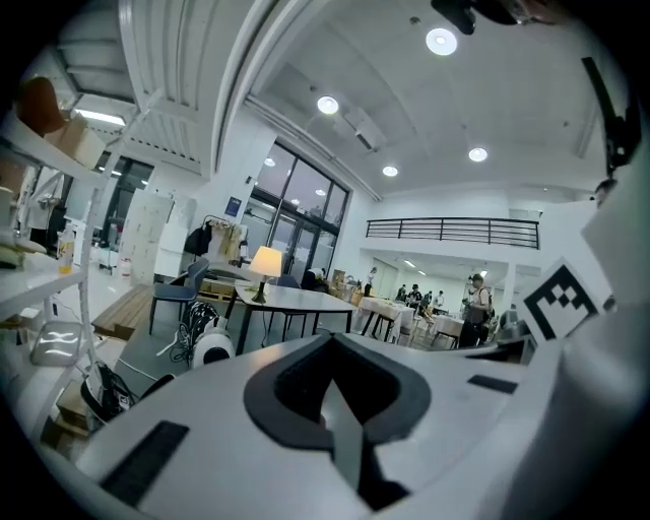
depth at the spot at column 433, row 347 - 2.72 m
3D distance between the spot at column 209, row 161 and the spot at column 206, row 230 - 1.40 m
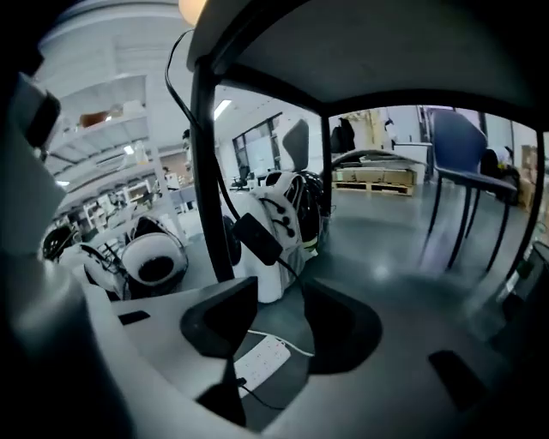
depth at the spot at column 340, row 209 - 1.22 m
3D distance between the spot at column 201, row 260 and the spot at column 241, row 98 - 4.06 m
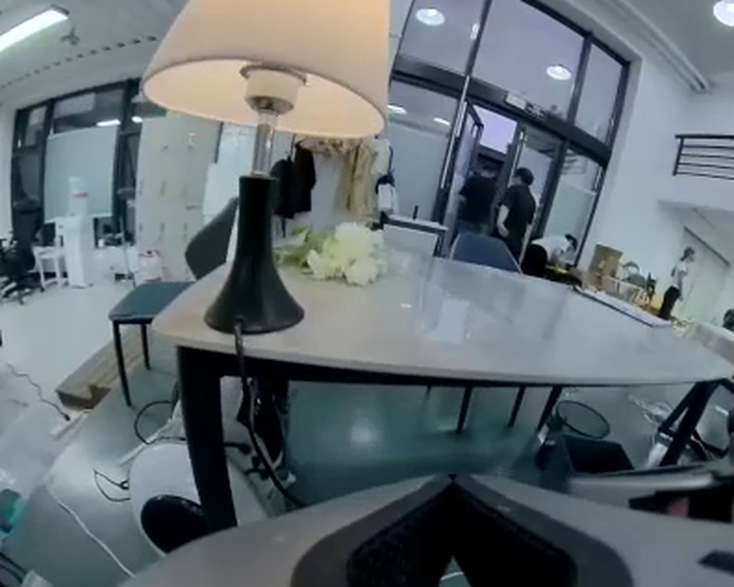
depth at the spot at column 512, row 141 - 3.27 m
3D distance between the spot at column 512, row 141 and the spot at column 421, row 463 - 3.98 m
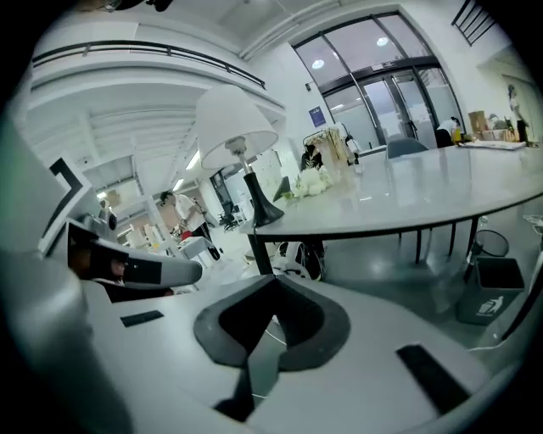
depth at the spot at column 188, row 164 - 3.19 m
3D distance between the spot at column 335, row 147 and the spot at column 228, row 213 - 4.60 m
